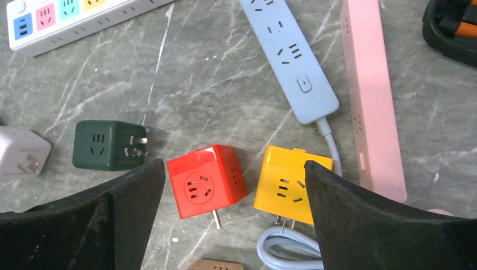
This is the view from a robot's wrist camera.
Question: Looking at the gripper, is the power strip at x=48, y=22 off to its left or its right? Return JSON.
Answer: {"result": "left"}

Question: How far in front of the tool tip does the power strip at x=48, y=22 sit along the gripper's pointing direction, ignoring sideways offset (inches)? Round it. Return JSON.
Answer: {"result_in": 10}

